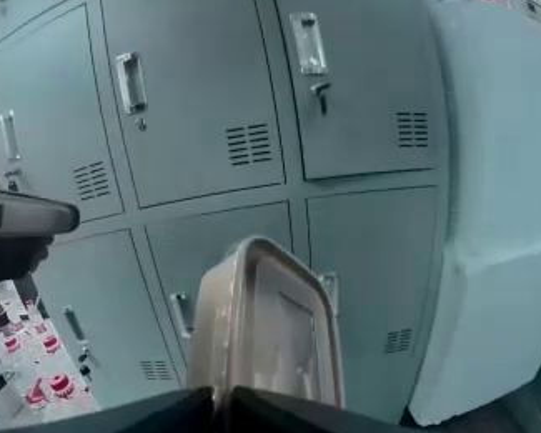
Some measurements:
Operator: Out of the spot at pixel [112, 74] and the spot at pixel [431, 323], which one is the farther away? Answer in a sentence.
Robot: My answer is the spot at pixel [431, 323].
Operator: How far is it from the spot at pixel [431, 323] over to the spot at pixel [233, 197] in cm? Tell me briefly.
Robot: About 52.8 cm, straight-line.
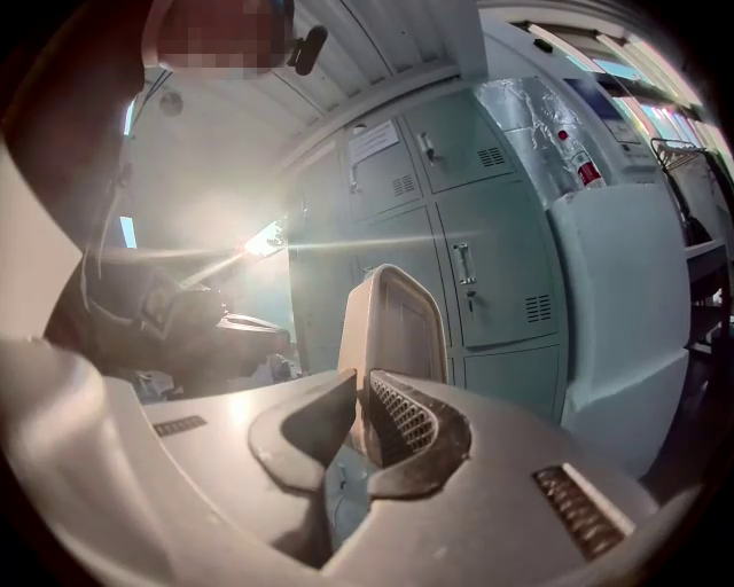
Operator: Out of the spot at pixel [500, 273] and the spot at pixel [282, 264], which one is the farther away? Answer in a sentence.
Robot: My answer is the spot at pixel [282, 264].
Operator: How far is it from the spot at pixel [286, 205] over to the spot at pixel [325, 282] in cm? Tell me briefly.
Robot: About 204.0 cm, straight-line.
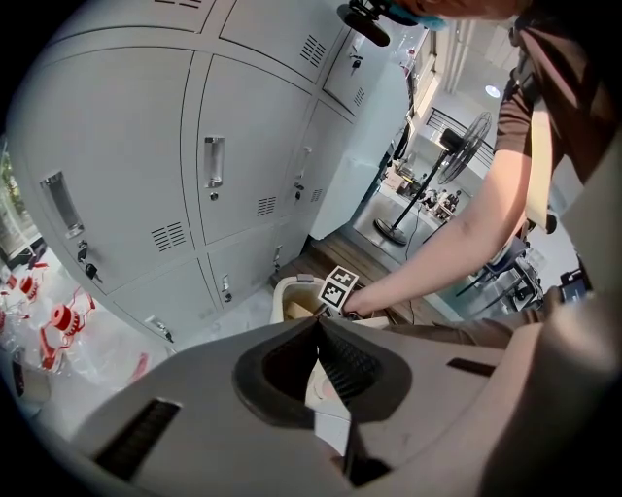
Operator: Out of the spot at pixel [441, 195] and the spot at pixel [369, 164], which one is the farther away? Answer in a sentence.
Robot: My answer is the spot at pixel [441, 195].
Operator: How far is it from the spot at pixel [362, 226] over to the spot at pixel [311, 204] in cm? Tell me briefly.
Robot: About 76.2 cm, straight-line.
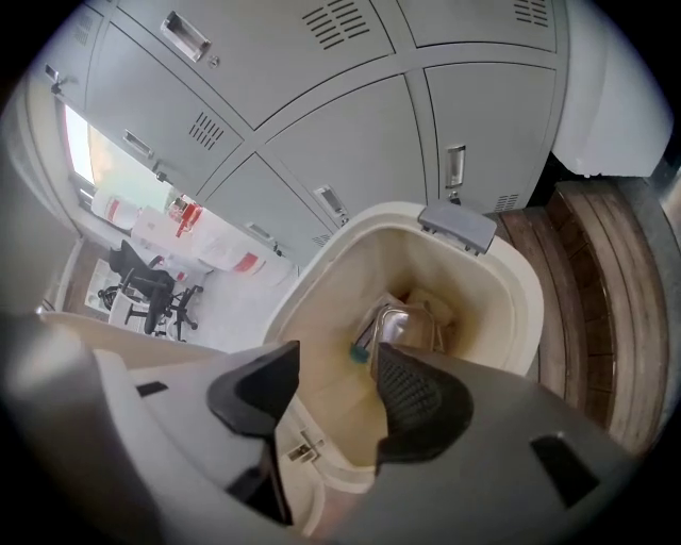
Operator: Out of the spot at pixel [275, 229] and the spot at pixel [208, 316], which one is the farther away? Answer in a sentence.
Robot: My answer is the spot at pixel [208, 316].
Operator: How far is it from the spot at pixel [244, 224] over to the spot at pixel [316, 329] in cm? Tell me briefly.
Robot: About 45.5 cm, straight-line.
